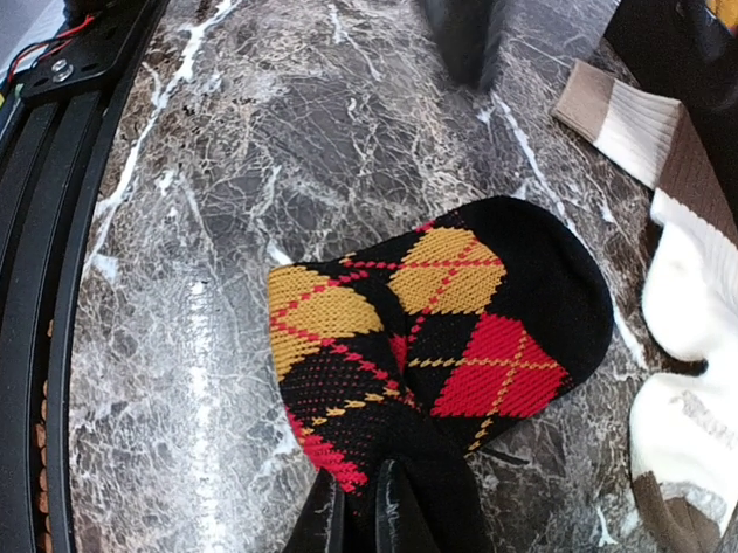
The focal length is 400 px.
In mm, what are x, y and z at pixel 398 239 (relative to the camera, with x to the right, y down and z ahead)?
(9, -12, 128)

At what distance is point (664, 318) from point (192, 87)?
23.4 centimetres

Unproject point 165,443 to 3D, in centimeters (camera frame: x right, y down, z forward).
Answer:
(-6.3, 5.2, 10.6)

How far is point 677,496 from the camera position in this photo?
0.335ft

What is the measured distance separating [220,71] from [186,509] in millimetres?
189

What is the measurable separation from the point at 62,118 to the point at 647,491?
0.309m

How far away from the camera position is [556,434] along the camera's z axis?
0.383ft

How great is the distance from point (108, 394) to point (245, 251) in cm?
6.9

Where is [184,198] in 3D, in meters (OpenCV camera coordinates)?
(-0.071, -0.030, 0.141)

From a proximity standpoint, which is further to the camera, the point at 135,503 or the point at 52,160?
the point at 52,160

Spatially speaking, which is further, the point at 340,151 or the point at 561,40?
the point at 561,40

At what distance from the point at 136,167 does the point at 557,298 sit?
172mm

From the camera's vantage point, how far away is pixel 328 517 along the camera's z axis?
0.222ft

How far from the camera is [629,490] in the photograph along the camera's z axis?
10.9cm

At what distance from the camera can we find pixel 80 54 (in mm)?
167

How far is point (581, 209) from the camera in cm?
15.5

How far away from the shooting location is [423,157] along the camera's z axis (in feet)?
0.517

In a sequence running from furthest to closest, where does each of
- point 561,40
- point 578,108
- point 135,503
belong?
1. point 561,40
2. point 578,108
3. point 135,503

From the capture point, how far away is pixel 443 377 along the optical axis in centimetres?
11.2

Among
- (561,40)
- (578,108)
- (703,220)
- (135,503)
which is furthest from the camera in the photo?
(561,40)

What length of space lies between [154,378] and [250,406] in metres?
0.034

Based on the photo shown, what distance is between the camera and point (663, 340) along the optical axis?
128mm

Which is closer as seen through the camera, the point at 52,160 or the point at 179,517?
the point at 179,517
